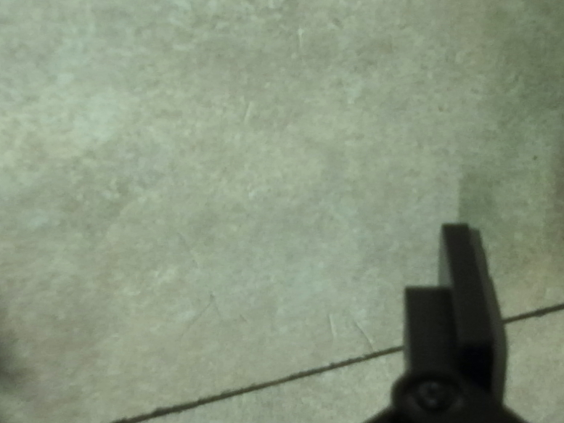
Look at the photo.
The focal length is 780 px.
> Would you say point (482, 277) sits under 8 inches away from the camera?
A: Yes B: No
A
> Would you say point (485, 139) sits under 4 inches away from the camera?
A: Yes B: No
B
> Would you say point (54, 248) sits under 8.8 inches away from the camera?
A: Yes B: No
A
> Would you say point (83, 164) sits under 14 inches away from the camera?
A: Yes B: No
A
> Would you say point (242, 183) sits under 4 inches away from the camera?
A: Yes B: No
B
